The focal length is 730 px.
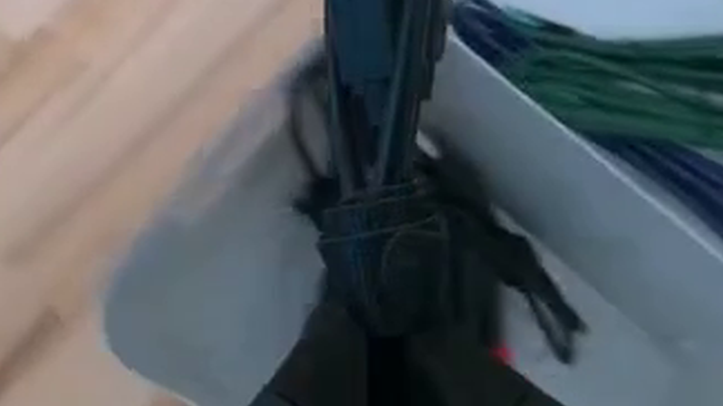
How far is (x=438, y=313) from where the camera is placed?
0.321 ft

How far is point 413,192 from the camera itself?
97 millimetres

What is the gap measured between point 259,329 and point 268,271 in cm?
2.3

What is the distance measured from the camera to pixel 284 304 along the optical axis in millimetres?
278

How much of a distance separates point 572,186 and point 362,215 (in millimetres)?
161

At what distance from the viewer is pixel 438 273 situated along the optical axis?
0.097 metres

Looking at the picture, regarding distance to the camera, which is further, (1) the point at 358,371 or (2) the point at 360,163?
(2) the point at 360,163

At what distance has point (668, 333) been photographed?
279 mm

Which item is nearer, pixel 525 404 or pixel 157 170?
pixel 525 404

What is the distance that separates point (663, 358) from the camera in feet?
0.940

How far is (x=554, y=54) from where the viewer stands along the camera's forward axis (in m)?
0.285

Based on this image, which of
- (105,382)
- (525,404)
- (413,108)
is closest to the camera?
(525,404)

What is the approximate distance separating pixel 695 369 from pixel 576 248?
0.064 metres

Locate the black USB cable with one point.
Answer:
(376, 117)

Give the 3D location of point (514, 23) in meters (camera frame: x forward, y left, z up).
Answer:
(0.283, -0.058, 0.069)

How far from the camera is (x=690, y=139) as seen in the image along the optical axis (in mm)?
289

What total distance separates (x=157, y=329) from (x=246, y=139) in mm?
65

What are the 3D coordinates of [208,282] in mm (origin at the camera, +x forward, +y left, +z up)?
(275, 59, -31)
